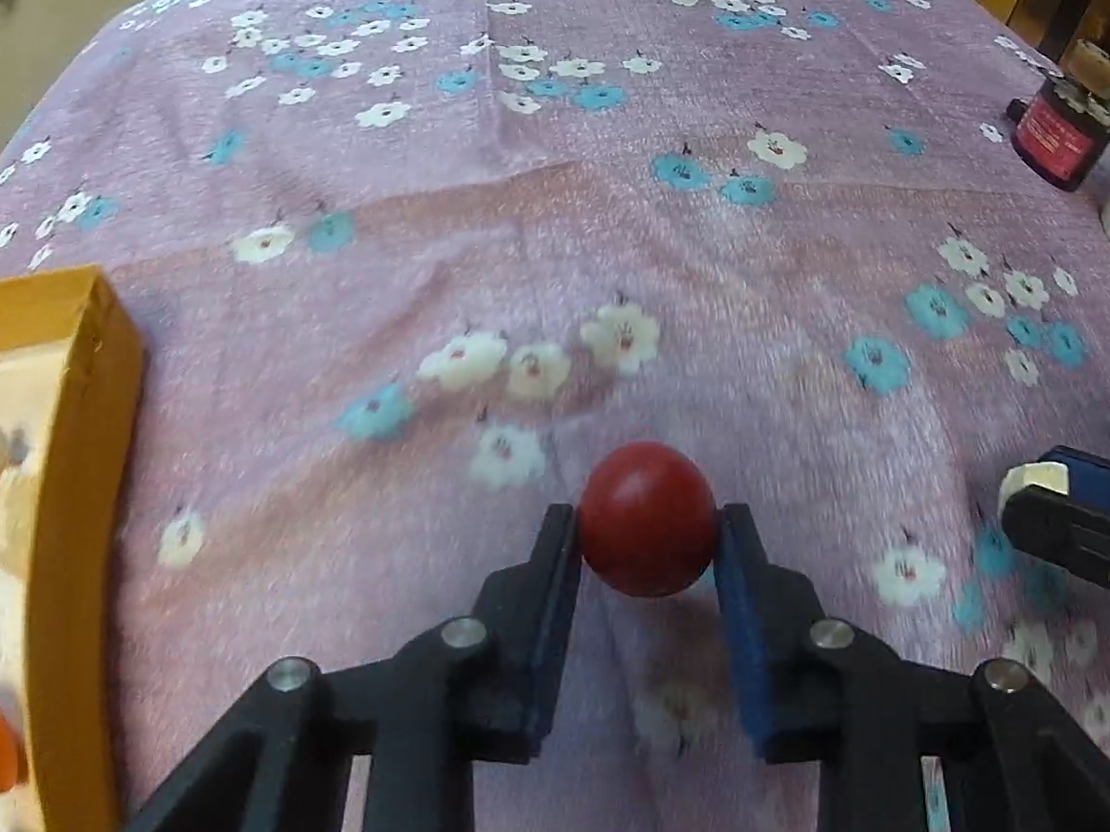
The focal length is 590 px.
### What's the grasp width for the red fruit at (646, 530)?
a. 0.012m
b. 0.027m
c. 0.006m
b

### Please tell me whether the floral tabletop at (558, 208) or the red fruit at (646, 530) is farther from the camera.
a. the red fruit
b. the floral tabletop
b

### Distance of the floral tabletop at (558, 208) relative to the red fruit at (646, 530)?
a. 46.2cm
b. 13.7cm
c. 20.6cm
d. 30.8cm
b

